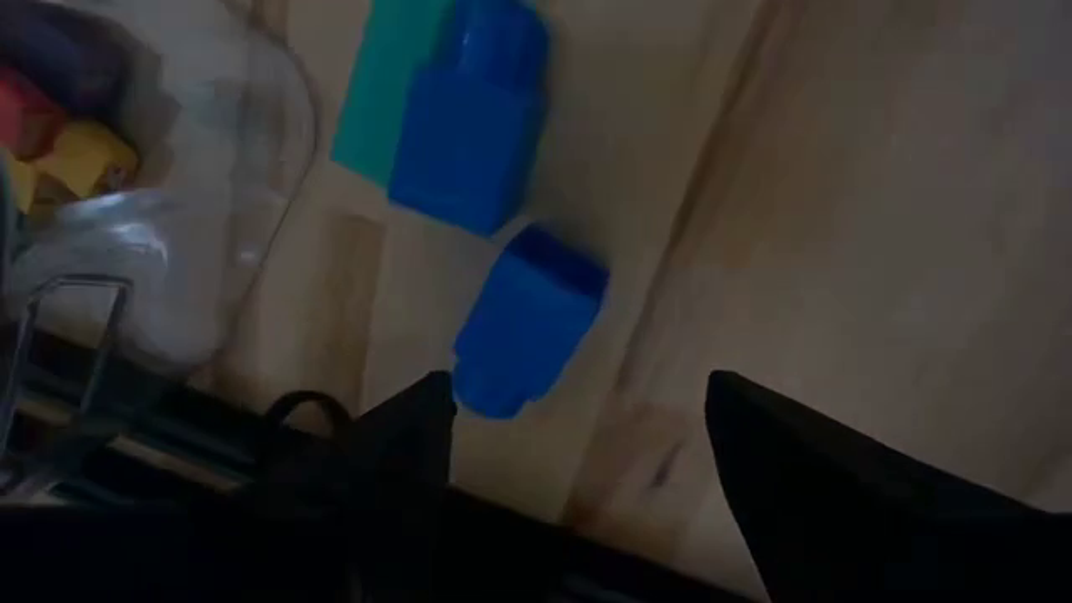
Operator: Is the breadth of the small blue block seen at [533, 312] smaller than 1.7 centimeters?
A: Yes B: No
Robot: B
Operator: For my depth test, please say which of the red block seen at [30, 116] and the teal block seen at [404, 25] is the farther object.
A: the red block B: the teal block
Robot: A
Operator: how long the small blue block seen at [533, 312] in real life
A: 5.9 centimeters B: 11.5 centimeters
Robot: A
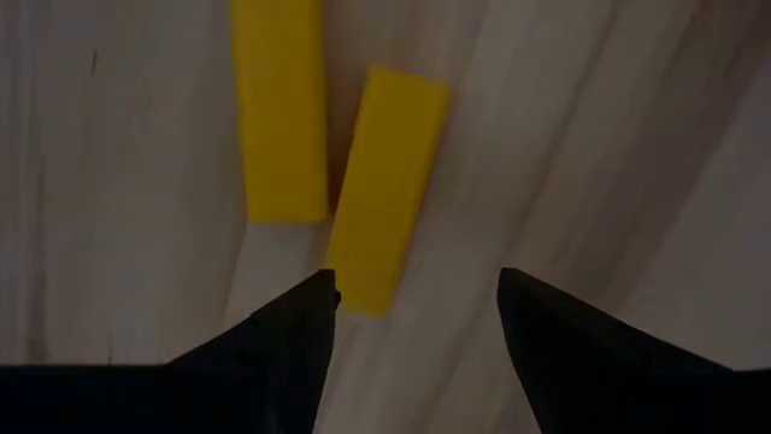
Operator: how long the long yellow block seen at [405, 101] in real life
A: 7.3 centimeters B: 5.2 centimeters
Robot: A
